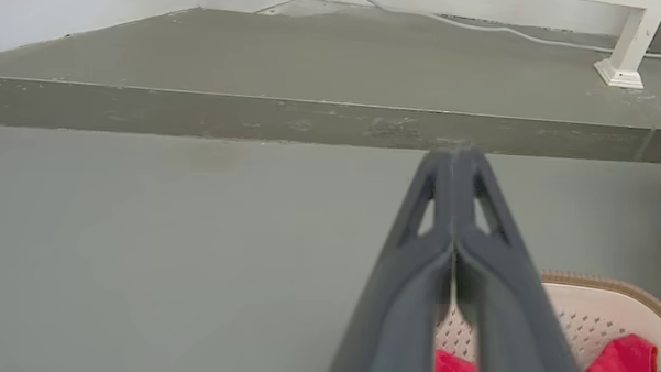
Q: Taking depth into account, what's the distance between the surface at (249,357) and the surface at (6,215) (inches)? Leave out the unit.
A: 13.2
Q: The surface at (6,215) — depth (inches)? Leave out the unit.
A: 26.8
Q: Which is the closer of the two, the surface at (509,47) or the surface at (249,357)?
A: surface at (249,357)
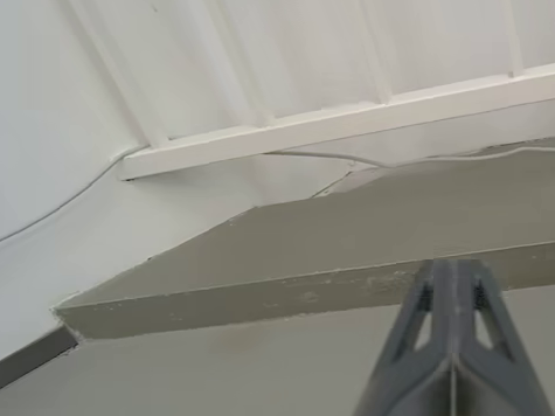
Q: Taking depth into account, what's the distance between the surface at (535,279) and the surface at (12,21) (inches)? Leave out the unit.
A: 32.7
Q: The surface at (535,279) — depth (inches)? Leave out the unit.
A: 29.2
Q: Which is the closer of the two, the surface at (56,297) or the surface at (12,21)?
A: surface at (12,21)
